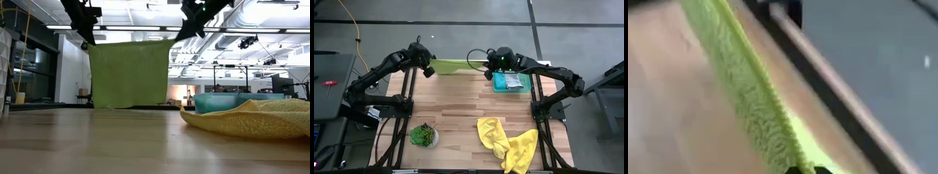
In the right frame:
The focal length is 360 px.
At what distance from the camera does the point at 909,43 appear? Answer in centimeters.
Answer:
186.2
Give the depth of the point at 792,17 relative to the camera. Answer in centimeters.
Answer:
59.7
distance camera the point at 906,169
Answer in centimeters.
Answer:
41.3
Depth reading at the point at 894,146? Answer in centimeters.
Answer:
43.2
